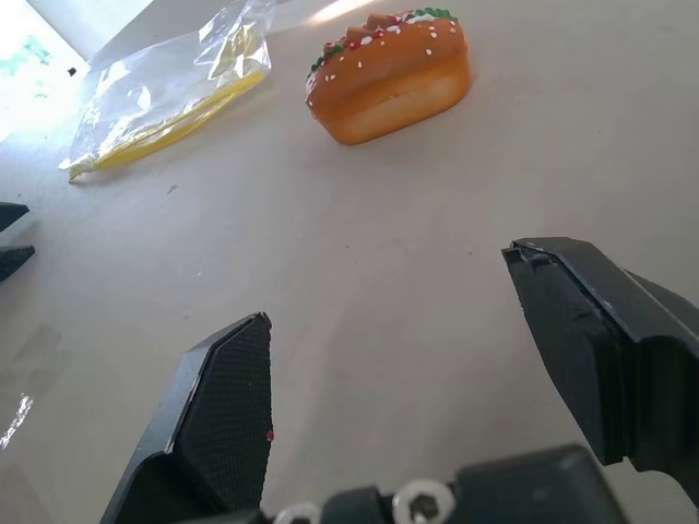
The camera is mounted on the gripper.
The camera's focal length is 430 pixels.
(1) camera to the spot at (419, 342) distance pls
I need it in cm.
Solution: It's 12.6 centimetres away.
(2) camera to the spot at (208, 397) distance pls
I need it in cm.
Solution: It's 7.3 centimetres away.
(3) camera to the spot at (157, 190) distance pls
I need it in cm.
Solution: It's 26.3 centimetres away.
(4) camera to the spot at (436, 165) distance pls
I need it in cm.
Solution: It's 17.0 centimetres away.
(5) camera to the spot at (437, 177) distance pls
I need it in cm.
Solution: It's 16.6 centimetres away.
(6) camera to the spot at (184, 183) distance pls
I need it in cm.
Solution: It's 25.2 centimetres away.
